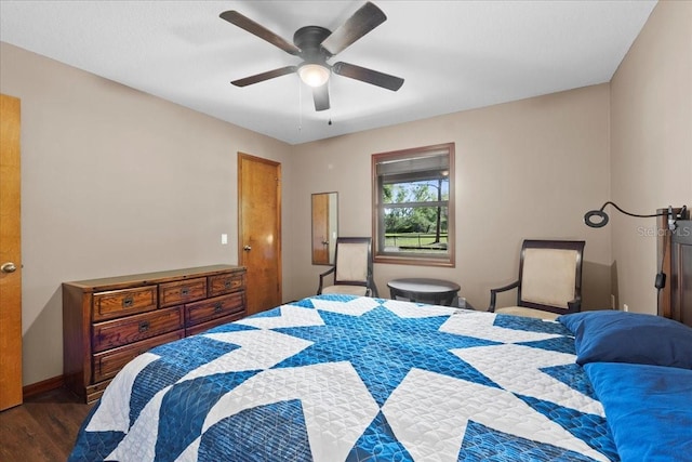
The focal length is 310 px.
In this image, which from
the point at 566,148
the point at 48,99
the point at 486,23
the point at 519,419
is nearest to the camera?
the point at 519,419

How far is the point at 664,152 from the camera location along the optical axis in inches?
72.0

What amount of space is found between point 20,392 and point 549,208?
15.2 feet

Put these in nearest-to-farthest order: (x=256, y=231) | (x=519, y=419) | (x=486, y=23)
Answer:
(x=519, y=419) < (x=486, y=23) < (x=256, y=231)

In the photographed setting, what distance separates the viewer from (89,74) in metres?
2.62

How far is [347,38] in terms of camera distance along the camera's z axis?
182cm

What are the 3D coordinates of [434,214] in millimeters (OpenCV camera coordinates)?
(1100, -202, 3871)

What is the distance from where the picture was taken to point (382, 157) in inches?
160

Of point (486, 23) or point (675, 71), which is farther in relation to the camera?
point (486, 23)

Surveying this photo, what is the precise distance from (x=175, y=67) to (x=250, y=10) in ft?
3.42

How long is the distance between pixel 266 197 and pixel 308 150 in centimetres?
97

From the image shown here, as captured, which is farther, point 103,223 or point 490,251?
point 490,251

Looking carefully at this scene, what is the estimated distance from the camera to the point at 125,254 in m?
2.87

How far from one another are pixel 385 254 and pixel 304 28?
2785 mm

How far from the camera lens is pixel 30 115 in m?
2.33

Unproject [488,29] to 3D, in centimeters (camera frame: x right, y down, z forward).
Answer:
(96, -136, 210)

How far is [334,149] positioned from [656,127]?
332 cm

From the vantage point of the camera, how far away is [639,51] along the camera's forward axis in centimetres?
212

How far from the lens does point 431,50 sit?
7.64 feet

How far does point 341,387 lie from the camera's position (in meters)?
1.03

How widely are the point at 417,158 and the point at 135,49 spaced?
2.96 m

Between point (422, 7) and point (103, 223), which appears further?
point (103, 223)

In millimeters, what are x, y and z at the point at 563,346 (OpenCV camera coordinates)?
(978, 519, 1392)
